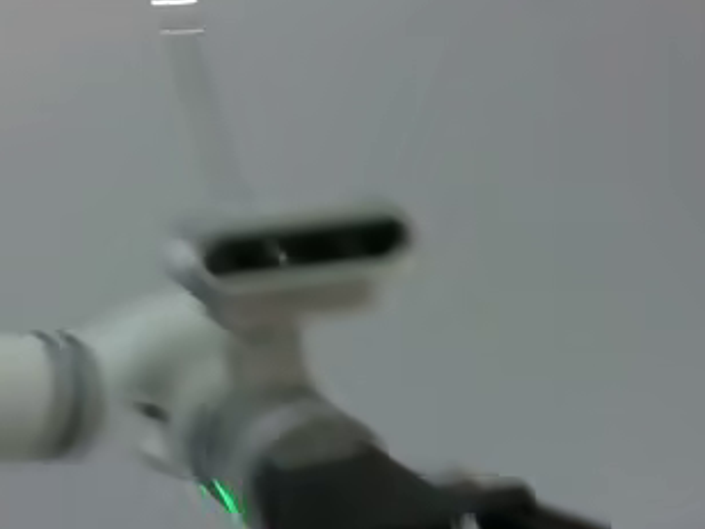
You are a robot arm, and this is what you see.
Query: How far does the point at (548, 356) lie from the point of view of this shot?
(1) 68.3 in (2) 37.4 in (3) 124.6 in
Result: (2)
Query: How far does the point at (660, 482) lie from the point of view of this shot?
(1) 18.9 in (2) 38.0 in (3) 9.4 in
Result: (2)
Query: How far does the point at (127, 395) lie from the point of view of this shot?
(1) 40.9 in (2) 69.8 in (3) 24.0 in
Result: (3)
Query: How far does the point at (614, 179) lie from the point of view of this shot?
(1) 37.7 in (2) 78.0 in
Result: (1)
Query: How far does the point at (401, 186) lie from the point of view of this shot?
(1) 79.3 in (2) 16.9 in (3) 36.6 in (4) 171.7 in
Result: (3)
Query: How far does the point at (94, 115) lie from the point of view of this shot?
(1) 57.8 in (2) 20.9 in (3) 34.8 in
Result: (3)
